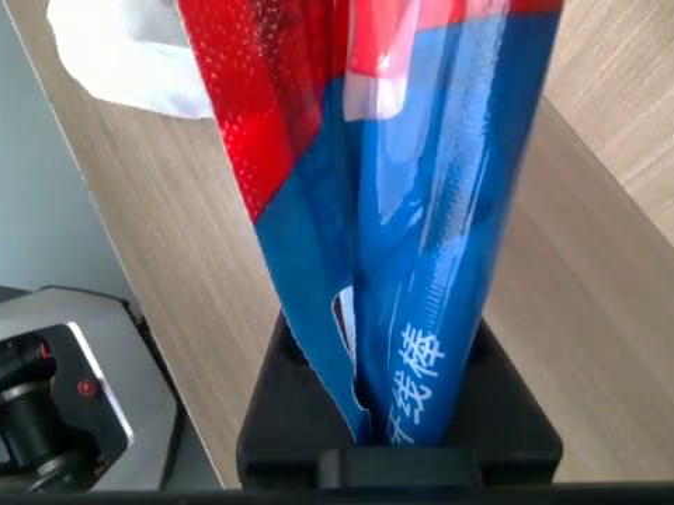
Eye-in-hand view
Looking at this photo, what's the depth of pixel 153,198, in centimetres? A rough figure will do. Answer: 41 centimetres
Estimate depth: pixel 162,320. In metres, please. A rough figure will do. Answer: 0.37 metres
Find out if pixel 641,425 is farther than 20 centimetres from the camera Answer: Yes
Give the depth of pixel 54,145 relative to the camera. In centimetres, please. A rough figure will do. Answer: 124 centimetres
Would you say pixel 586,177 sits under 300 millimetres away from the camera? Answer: No
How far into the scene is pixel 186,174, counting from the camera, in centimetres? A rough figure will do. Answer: 42 centimetres
